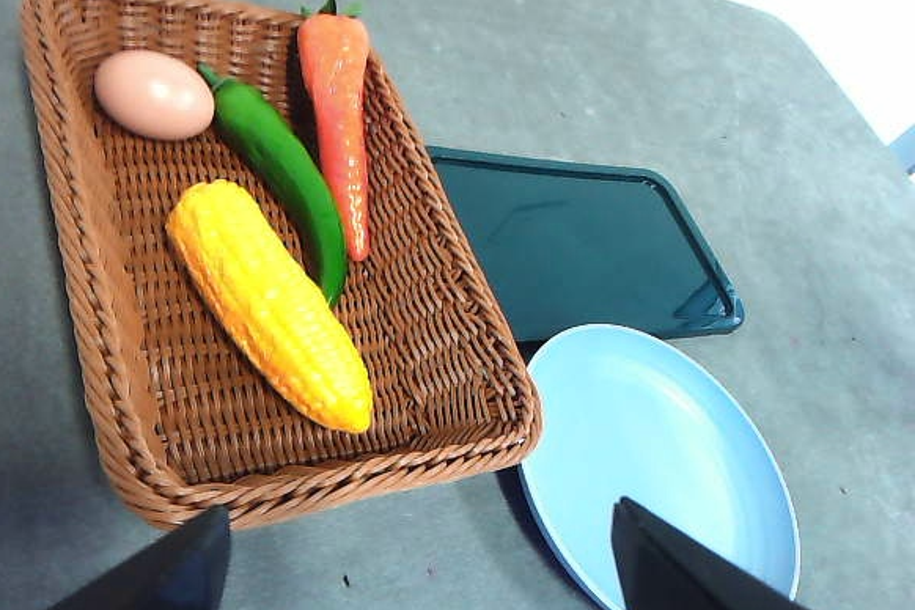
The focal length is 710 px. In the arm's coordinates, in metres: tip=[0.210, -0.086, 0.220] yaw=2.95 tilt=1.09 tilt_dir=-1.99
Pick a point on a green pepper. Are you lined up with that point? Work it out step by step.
Green pepper: pixel (282, 167)
Where the gripper would land if lowered vertically: below the image
Error right in the image ≈ -0.020 m
Error up in the image ≈ 0.273 m
Image right, in the arm's axes = (cos(yaw), sin(yaw)) = (cos(2.95), sin(2.95)) = (-0.982, 0.190)
Image up, in the arm's axes = (-sin(yaw), cos(yaw)) = (-0.190, -0.982)
Move = error right × image right + error up × image up = -0.020 × (-0.982, 0.190) + 0.273 × (-0.190, -0.982) = (-0.032, -0.272) m
Goal = tip + move = (0.210, -0.086) + (-0.032, -0.272) = (0.178, -0.358) m
Distance to move = √((-0.032)² + (-0.272)²) = 0.274 m
Lined up (within 0.02 m)? 0.274 ≥ 0.02, so no
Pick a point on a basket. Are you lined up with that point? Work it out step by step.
Basket: pixel (91, 285)
Where the gripper would land if lowered vertically: below the image
Error right in the image ≈ -0.084 m
Error up in the image ≈ 0.142 m
Image right, in the arm's axes = (cos(yaw), sin(yaw)) = (cos(2.95), sin(2.95)) = (-0.982, 0.190)
Image up, in the arm's axes = (-sin(yaw), cos(yaw)) = (-0.190, -0.982)
Move = error right × image right + error up × image up = -0.084 × (-0.982, 0.190) + 0.142 × (-0.190, -0.982) = (0.056, -0.155) m
Goal = tip + move = (0.210, -0.086) + (0.056, -0.155) = (0.266, -0.241) m
Distance to move = √(0.056² + (-0.155)²) = 0.165 m
Lined up (within 0.02 m)? 0.165 ≥ 0.02, so no
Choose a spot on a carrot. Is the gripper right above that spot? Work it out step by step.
Carrot: pixel (343, 123)
Where the gripper would land if lowered vertically: below the image
Error right in the image ≈ 0.005 m
Error up in the image ≈ 0.303 m
Image right, in the arm's axes = (cos(yaw), sin(yaw)) = (cos(2.95), sin(2.95)) = (-0.982, 0.190)
Image up, in the arm's axes = (-sin(yaw), cos(yaw)) = (-0.190, -0.982)
Move = error right × image right + error up × image up = 0.005 × (-0.982, 0.190) + 0.303 × (-0.190, -0.982) = (-0.062, -0.297) m
Goal = tip + move = (0.210, -0.086) + (-0.062, -0.297) = (0.148, -0.383) m
Distance to move = √((-0.062)² + (-0.297)²) = 0.303 m
Lined up (within 0.02 m)? 0.303 ≥ 0.02, so no
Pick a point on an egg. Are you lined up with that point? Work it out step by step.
Egg: pixel (151, 93)
Where the gripper would land if lowered vertically: below the image
Error right in the image ≈ -0.093 m
Error up in the image ≈ 0.282 m
Image right, in the arm's axes = (cos(yaw), sin(yaw)) = (cos(2.95), sin(2.95)) = (-0.982, 0.190)
Image up, in the arm's axes = (-sin(yaw), cos(yaw)) = (-0.190, -0.982)
Move = error right × image right + error up × image up = -0.093 × (-0.982, 0.190) + 0.282 × (-0.190, -0.982) = (0.038, -0.295) m
Goal = tip + move = (0.210, -0.086) + (0.038, -0.295) = (0.248, -0.381) m
Distance to move = √(0.038² + (-0.295)²) = 0.297 m
Lined up (within 0.02 m)? 0.297 ≥ 0.02, so no
